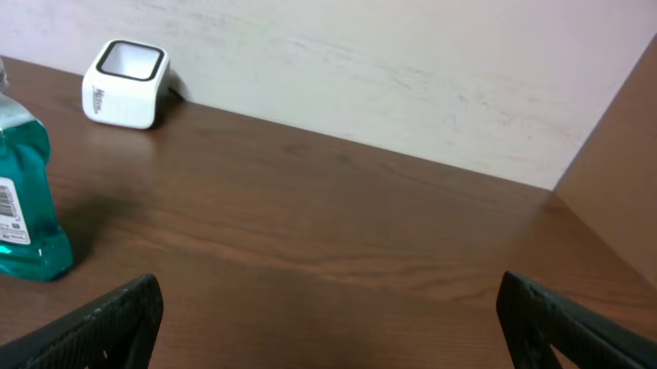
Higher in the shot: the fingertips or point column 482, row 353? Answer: the fingertips
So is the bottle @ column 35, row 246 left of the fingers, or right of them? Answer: left
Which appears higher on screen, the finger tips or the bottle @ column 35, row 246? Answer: the bottle @ column 35, row 246
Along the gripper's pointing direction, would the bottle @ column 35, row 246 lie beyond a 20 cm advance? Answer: nope
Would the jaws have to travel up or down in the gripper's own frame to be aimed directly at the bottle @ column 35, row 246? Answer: down
